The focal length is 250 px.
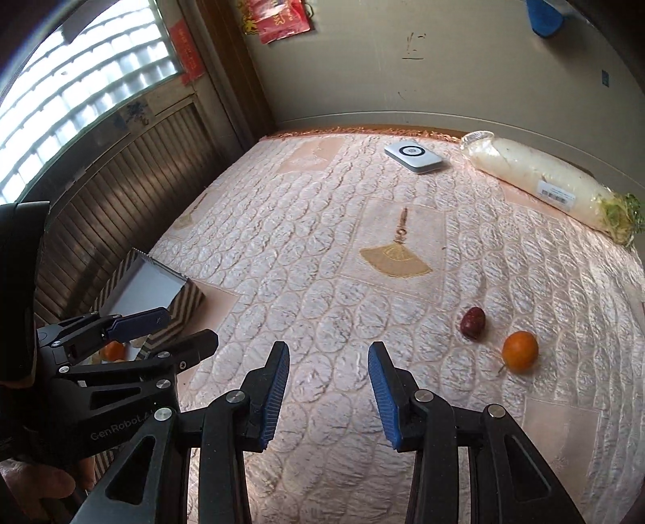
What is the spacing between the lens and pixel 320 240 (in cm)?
28.6

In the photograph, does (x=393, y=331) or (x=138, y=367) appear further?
(x=393, y=331)

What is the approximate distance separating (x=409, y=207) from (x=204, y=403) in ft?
1.04

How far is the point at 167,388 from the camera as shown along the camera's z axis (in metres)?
0.09

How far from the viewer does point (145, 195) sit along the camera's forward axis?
1.452ft

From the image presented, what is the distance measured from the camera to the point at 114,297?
329mm

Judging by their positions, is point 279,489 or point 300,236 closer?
point 279,489

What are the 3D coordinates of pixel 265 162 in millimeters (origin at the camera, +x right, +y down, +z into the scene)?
(-123, -261, 465)

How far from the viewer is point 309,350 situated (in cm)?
21.2

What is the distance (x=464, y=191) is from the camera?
282mm

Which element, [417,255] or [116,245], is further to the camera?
[116,245]

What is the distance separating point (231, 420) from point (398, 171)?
0.38 meters

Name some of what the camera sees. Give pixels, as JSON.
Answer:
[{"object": "wrapped daikon", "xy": [544, 186]}]

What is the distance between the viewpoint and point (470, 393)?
15.6 cm

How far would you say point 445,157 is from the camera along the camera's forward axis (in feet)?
1.11

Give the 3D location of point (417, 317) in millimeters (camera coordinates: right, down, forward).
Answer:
(81, 27, 204)

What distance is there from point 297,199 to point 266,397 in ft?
1.04

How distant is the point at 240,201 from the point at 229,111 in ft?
1.45
